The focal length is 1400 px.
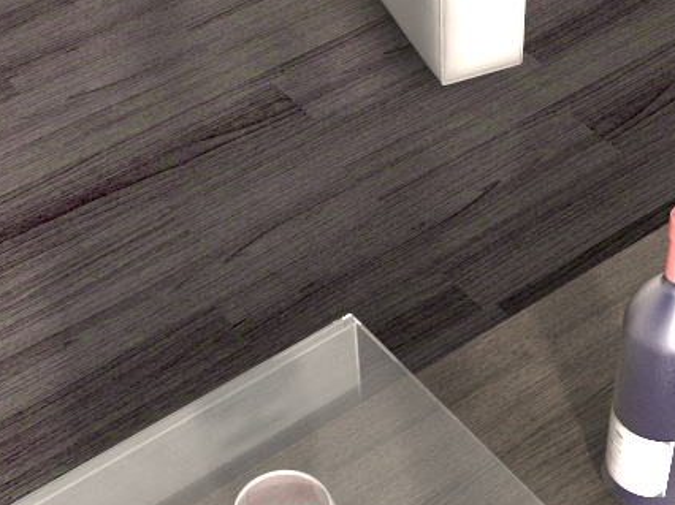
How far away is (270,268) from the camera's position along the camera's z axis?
2.01 m

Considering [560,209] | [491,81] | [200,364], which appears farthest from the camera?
[491,81]

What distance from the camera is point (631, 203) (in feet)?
6.76

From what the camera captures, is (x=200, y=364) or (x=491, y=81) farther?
(x=491, y=81)

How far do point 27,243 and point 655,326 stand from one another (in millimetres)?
1133

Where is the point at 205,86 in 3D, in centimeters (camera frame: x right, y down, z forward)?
(-22, -27, 232)

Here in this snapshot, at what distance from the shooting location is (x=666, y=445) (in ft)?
4.27

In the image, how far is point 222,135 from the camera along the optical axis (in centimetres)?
222

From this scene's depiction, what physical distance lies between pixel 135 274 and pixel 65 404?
0.80 ft

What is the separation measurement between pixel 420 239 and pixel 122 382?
477 millimetres

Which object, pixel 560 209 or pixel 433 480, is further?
pixel 560 209

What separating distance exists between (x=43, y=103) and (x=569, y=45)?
87 cm

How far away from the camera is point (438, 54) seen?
7.21ft

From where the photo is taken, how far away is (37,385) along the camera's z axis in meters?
1.88

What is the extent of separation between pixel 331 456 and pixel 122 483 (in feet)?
0.65

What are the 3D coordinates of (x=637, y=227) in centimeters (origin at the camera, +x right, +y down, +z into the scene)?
(43, -4, 203)

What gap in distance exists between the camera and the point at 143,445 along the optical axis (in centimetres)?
135

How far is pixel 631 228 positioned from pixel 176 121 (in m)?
0.74

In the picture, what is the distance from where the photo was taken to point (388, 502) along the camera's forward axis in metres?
1.29

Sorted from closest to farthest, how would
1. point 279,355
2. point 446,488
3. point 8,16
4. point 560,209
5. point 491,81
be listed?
point 446,488 < point 279,355 < point 560,209 < point 491,81 < point 8,16

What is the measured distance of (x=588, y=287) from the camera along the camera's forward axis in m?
1.61

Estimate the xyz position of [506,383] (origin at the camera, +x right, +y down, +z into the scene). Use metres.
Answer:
(0.18, 0.14, 1.51)

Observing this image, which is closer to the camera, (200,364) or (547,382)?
(547,382)
